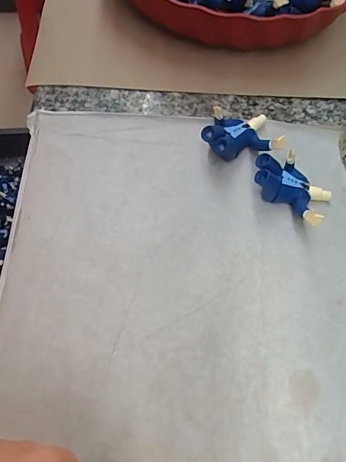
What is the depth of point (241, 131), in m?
0.267
